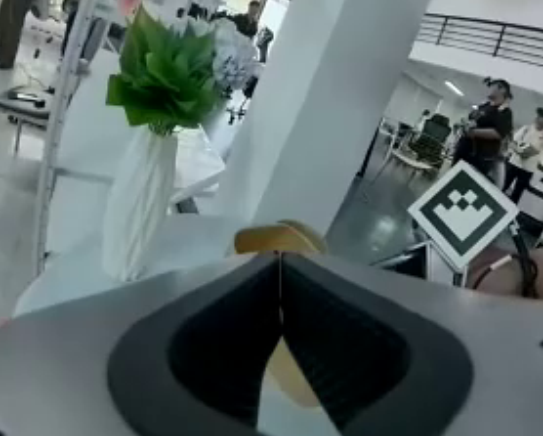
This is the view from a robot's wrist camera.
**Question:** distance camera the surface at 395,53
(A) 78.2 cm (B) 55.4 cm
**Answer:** B

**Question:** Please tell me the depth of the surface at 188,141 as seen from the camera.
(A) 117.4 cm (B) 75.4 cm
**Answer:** A

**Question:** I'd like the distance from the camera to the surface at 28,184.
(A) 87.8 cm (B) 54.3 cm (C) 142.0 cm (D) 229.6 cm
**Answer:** C

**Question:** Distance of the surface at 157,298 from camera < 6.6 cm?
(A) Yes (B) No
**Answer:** B

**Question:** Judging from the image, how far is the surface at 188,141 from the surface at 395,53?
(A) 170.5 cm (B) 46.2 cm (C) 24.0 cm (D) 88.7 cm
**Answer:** D

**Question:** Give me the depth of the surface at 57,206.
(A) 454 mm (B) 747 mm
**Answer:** B

